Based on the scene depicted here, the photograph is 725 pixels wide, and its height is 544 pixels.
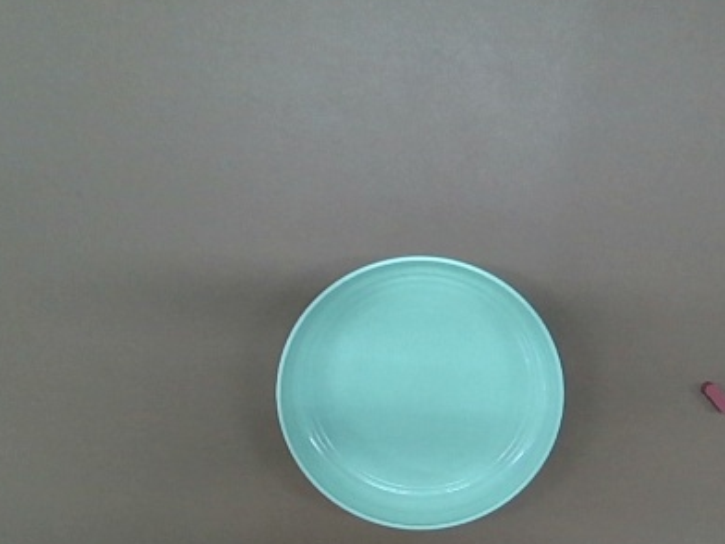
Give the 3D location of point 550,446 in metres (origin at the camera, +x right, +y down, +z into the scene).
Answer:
(0.131, 0.122, 0.481)

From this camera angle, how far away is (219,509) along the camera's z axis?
53.9cm

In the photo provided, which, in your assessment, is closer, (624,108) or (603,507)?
(624,108)

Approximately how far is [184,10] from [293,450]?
29.8 cm

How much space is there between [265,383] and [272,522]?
110 millimetres

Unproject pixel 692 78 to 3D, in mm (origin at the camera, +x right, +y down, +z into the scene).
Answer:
(219, -128, 467)

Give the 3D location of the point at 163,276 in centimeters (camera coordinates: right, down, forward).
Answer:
(-13.7, 0.4, 51.6)

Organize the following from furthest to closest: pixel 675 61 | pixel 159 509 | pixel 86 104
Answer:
pixel 159 509
pixel 86 104
pixel 675 61

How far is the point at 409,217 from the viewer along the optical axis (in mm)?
496

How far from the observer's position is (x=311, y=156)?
0.49 meters

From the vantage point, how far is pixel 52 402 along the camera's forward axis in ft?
1.76

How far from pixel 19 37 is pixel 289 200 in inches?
7.83

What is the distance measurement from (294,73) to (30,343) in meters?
0.27

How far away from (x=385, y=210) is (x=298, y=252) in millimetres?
67

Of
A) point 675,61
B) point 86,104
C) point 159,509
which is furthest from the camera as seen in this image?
point 159,509

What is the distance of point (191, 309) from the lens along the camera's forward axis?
1.700 ft

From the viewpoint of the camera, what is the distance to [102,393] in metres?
0.53

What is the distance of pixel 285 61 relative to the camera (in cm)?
48.8

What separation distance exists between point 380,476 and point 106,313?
0.23 m

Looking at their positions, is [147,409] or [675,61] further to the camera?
[147,409]

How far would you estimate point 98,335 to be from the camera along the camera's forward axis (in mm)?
526

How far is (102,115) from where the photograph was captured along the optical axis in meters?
0.50

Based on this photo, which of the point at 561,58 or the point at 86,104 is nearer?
the point at 561,58
